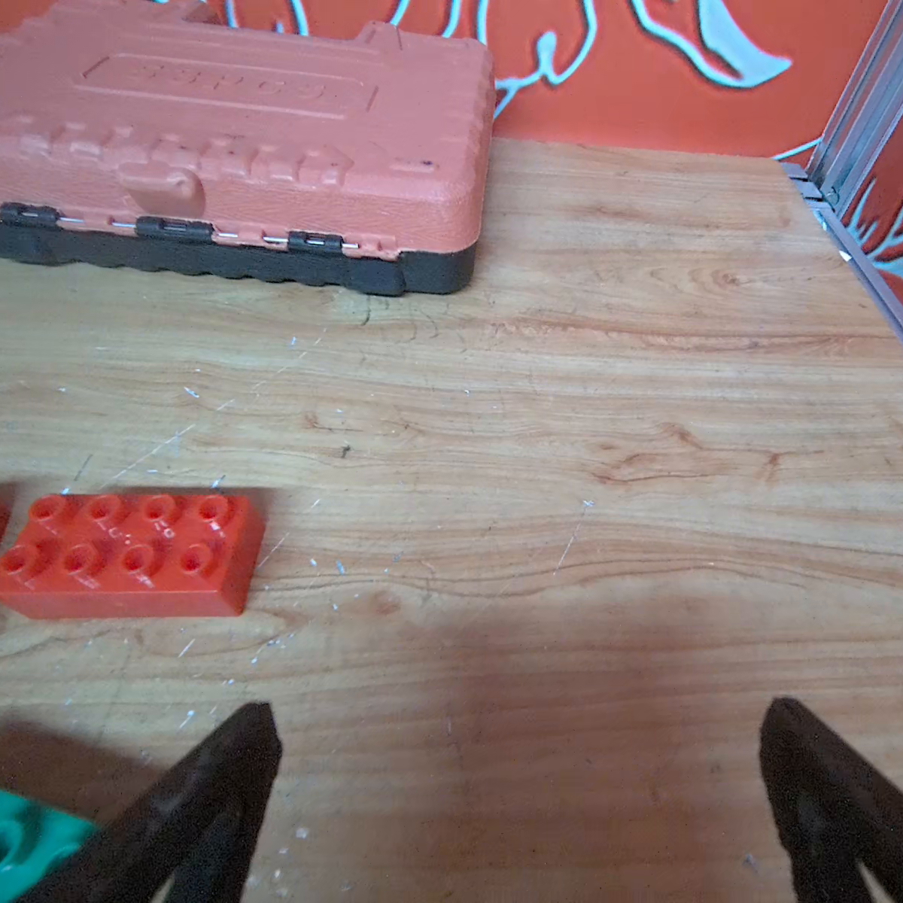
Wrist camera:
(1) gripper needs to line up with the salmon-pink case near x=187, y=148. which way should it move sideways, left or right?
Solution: Left.
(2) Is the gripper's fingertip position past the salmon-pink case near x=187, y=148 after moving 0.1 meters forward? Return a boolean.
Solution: False
